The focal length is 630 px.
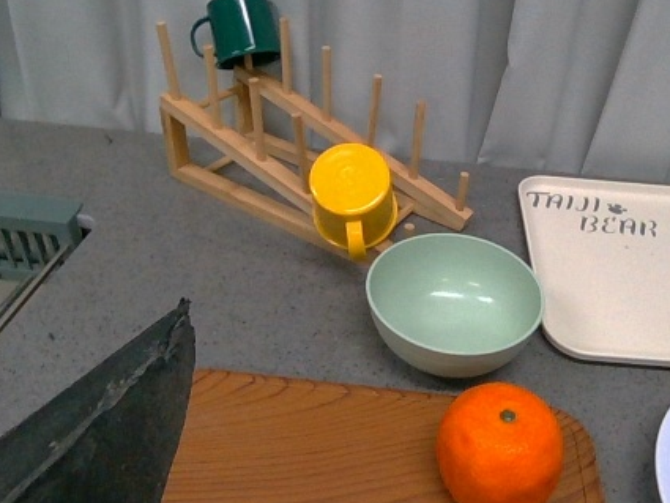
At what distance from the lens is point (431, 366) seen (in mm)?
449

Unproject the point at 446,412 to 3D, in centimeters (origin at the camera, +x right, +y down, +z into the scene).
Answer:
(6.8, 9.7, 38.2)

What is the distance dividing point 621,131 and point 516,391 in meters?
0.438

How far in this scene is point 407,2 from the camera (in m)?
0.648

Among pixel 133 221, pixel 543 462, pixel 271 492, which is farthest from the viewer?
pixel 133 221

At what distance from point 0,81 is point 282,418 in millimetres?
650

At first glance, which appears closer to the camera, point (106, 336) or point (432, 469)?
point (432, 469)

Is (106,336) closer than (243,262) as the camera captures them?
Yes

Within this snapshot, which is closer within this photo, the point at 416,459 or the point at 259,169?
the point at 416,459

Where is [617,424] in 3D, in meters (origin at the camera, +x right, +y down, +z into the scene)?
(0.207, 0.128, 0.450)

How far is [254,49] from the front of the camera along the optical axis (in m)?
0.679

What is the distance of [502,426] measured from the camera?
352 mm

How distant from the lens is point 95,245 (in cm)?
63.0

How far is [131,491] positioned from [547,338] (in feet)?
1.555

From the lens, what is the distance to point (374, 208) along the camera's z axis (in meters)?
0.518

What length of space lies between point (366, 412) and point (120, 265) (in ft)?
0.943

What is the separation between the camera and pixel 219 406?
45.4 centimetres

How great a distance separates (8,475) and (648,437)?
1.533ft

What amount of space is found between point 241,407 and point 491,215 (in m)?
0.348

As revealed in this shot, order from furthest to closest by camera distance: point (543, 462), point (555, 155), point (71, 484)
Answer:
point (555, 155) → point (543, 462) → point (71, 484)

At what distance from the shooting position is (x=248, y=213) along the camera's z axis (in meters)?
0.671

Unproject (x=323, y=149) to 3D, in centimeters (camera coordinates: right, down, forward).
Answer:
(-1.2, -12.2, 74.5)

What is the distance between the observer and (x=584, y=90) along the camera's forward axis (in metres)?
0.683
